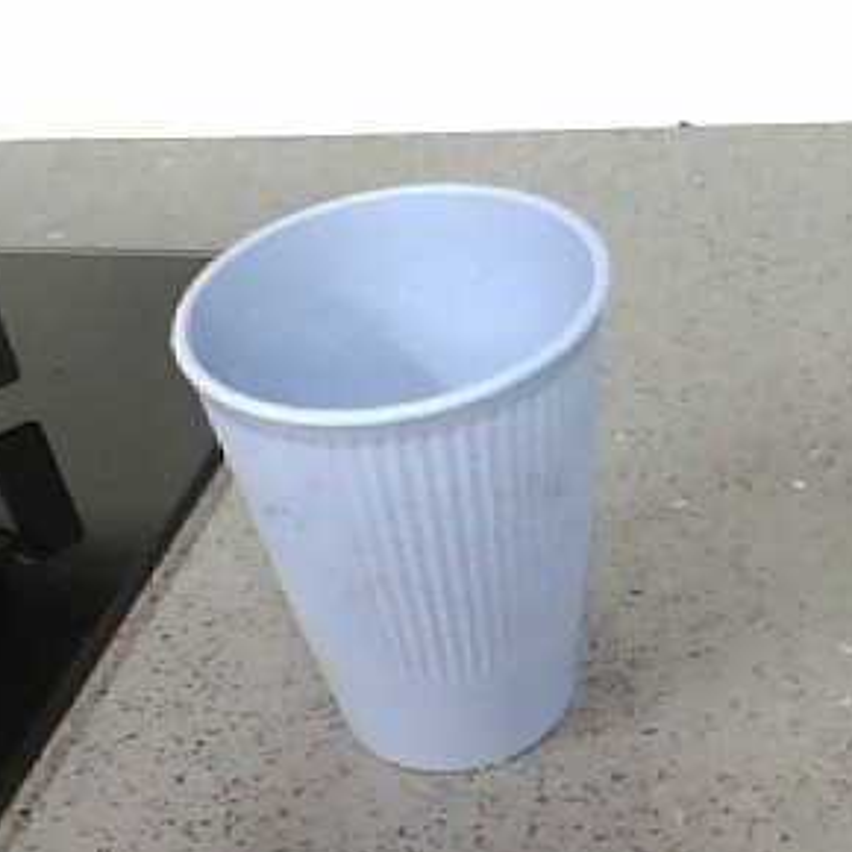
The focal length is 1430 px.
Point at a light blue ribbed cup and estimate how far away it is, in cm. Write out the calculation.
Location: (389, 354)
Opposite edges: (362, 741), (397, 189)
Apparent span = sqrt((397 - 362)^2 + (741 - 189)^2) = 553 px
True span: about 11.8 cm
Depth = focal length * true span / apparent span = 1430 * 11.8 / 553 = 30.5 cm
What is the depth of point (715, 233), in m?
0.471
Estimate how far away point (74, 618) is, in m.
0.377
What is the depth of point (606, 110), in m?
0.537
